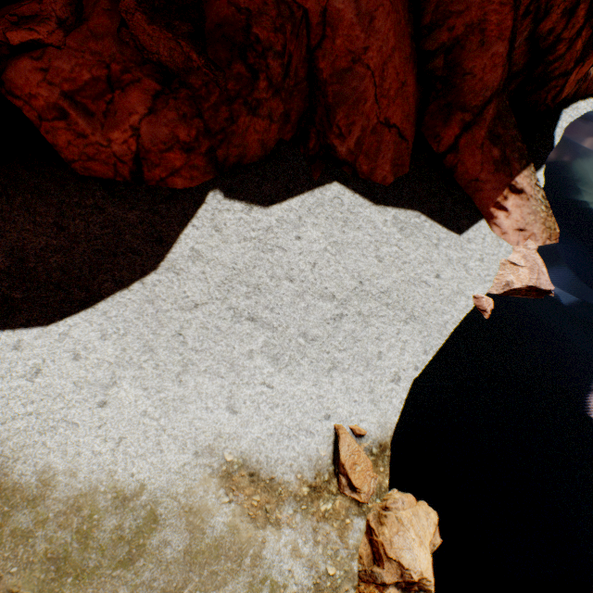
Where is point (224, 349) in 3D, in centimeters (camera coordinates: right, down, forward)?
(-172, 128, 711)

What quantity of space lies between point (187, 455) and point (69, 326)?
389cm

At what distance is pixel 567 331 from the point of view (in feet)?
33.6

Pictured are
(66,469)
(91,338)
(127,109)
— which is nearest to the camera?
(66,469)

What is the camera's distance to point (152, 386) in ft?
21.2

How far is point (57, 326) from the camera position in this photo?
6598mm

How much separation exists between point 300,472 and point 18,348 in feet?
21.6

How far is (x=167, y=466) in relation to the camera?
19.3 feet

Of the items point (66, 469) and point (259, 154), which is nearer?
point (66, 469)

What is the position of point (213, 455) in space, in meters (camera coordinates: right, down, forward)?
(-1.73, 3.32, 6.19)

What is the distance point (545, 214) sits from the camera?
40.1 feet

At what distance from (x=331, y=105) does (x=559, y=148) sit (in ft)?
51.2

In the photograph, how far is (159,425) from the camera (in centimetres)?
616

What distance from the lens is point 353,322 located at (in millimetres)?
8375

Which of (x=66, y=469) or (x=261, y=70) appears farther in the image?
(x=261, y=70)

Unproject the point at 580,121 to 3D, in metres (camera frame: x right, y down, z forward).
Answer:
(17.52, -10.78, 18.30)

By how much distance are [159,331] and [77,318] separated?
182 centimetres

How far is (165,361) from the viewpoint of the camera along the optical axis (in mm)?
6734

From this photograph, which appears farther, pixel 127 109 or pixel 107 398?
pixel 127 109

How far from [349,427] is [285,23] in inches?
402

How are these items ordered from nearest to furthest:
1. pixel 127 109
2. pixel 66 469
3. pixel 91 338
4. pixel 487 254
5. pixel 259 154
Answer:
pixel 66 469 < pixel 91 338 < pixel 127 109 < pixel 259 154 < pixel 487 254

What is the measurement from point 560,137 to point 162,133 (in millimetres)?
21415

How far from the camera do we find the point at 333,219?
29.3 feet
